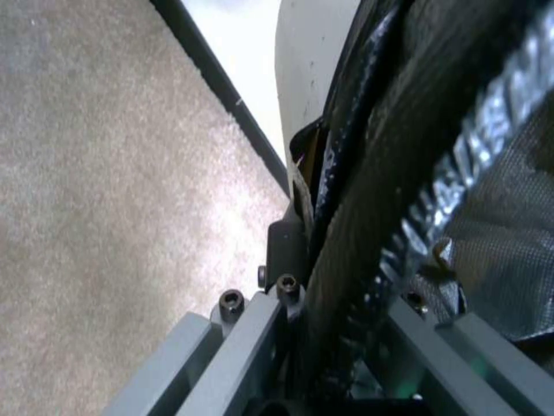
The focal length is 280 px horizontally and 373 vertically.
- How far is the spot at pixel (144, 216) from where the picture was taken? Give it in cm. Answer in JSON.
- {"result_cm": 48.1}
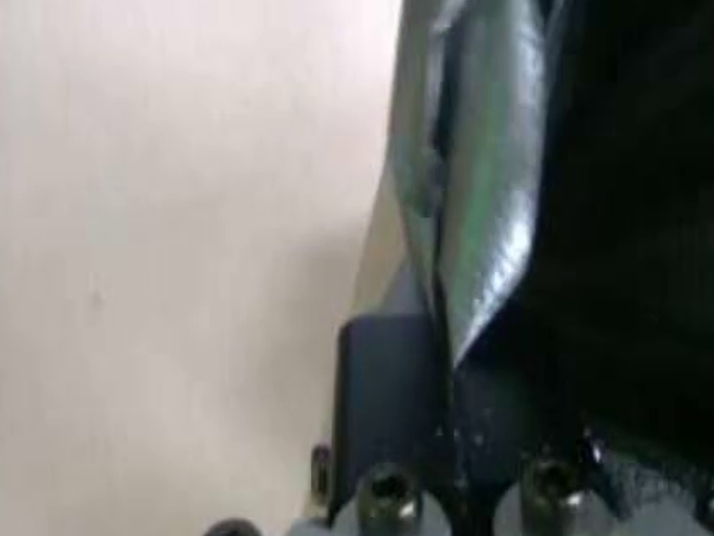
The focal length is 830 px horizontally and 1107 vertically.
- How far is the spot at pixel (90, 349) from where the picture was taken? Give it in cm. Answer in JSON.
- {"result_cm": 59.2}
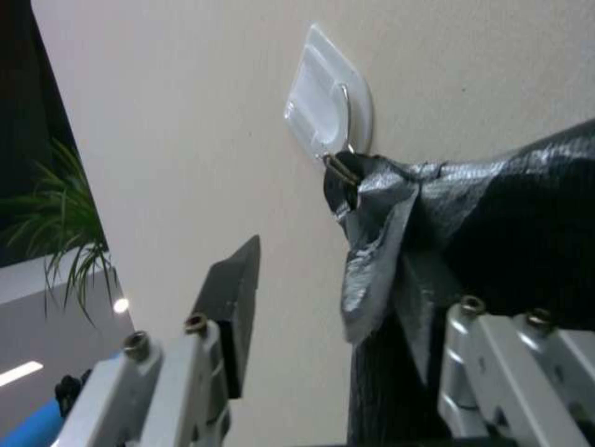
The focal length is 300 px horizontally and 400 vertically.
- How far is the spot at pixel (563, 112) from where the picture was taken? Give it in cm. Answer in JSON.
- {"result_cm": 8.7}
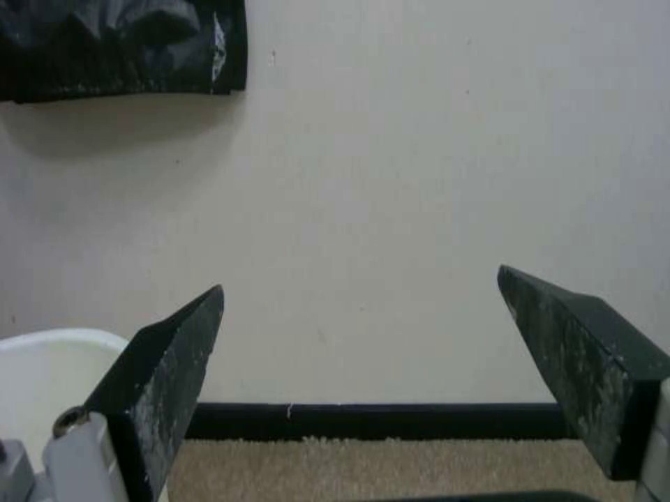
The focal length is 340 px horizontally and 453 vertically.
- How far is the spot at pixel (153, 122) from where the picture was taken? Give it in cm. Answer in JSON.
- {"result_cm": 43.5}
